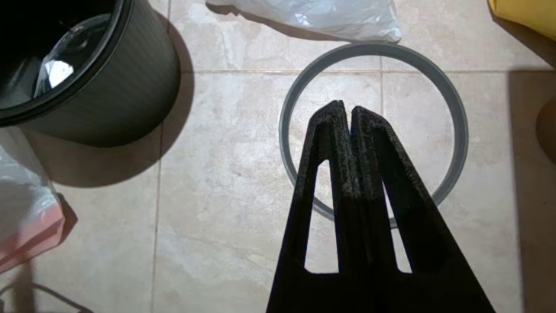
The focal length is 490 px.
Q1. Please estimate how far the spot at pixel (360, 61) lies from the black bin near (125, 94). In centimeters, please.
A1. Approx. 32.1 centimetres

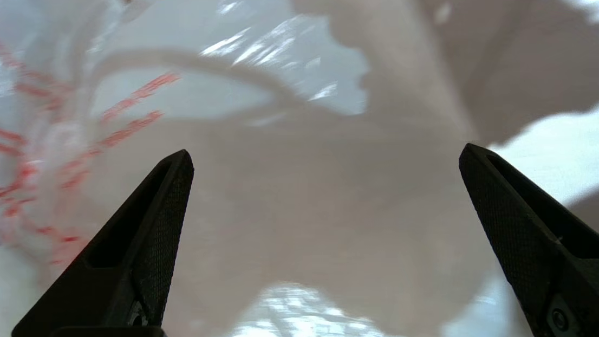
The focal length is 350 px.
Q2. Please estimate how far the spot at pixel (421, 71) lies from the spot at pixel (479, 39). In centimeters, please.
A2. Approx. 3.2 centimetres

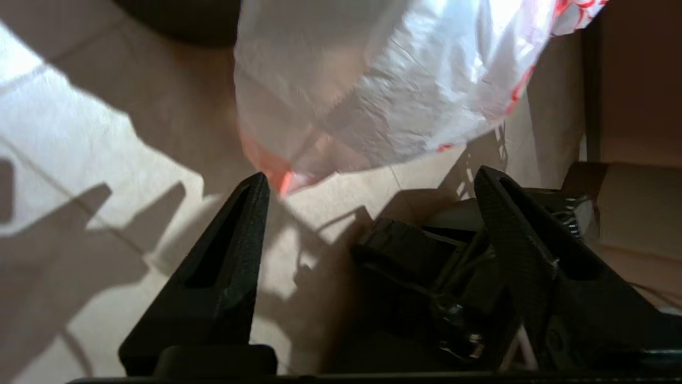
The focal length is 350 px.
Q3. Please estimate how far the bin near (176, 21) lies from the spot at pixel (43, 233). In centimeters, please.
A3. Approx. 20.2 centimetres

